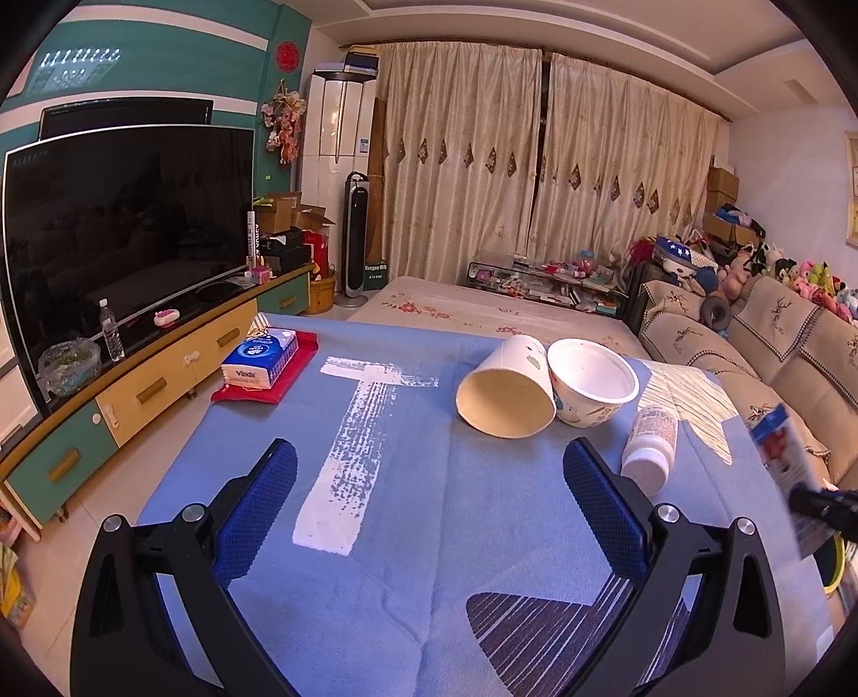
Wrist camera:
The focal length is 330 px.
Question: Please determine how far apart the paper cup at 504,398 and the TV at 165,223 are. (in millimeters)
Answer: The distance is about 1669 millimeters.

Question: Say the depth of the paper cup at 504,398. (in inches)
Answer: The paper cup at 504,398 sits about 10.1 inches away.

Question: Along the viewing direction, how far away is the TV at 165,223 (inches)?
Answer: Approximately 43.2 inches.

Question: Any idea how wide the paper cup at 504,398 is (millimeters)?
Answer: 80 millimeters wide.

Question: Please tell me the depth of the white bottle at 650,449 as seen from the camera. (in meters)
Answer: That's 0.199 meters.

